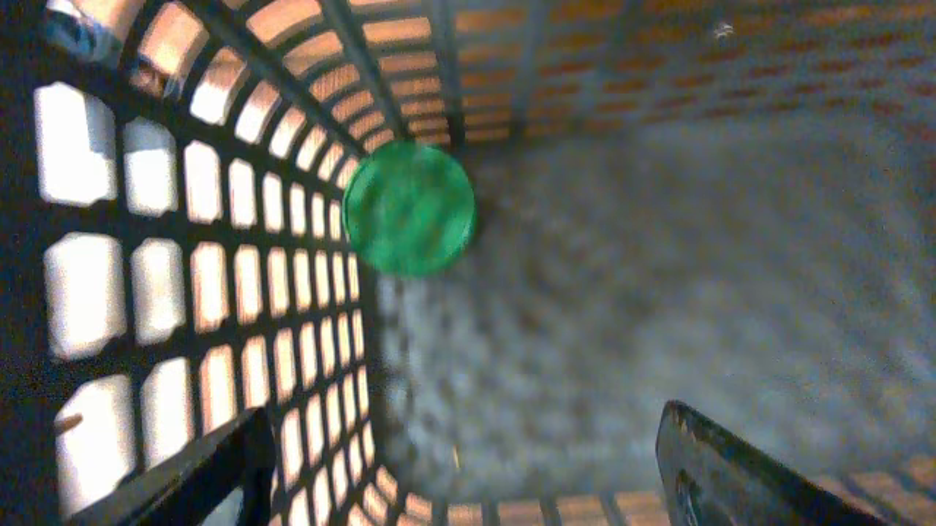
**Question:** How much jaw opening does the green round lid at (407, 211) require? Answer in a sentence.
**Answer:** It measures about 6.5 centimeters.

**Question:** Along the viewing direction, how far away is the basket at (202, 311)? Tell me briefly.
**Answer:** Somewhere near 15.5 centimeters.

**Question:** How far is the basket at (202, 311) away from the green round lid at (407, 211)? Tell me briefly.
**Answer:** approx 10.7 centimeters

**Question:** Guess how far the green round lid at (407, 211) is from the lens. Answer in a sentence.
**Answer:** I'd say 23.5 centimeters.

